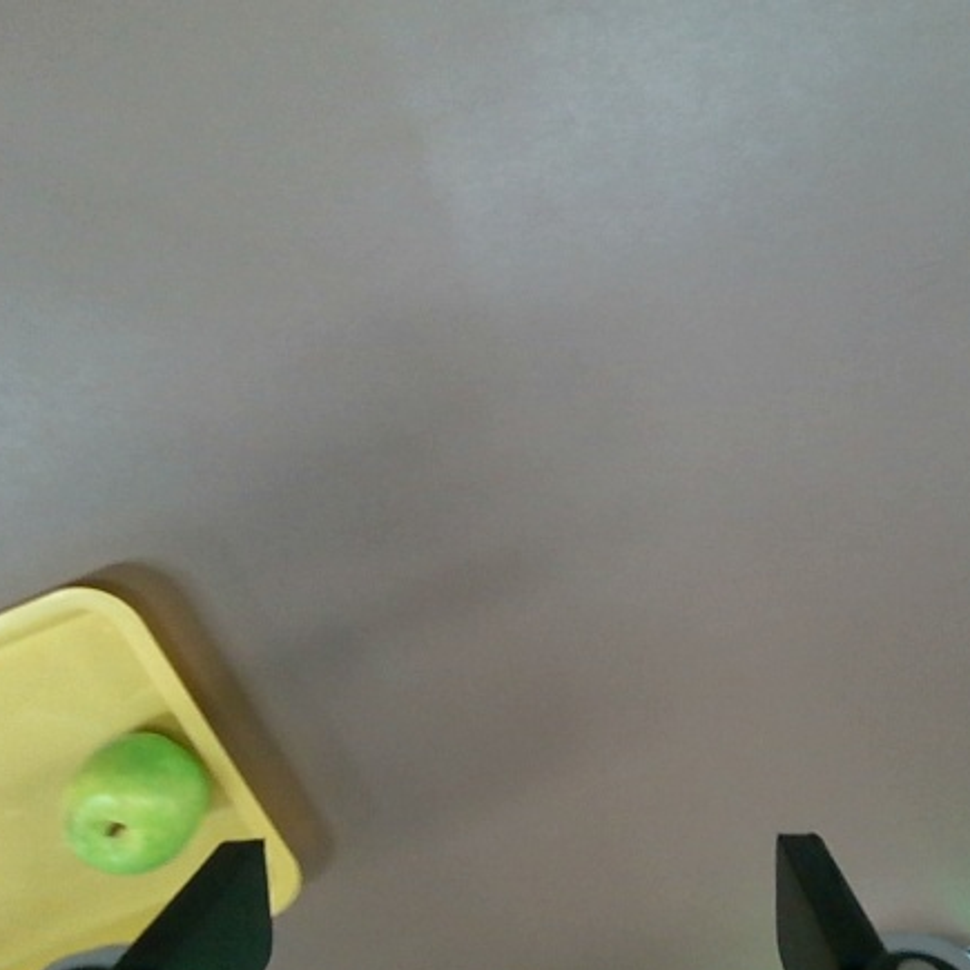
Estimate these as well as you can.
Before grasping the apple at (132, 803), does the gripper need to go left? True or false? true
From the tips of the fingers, how far forward along the approach axis is the apple at (132, 803), in millimetres? 332 millimeters
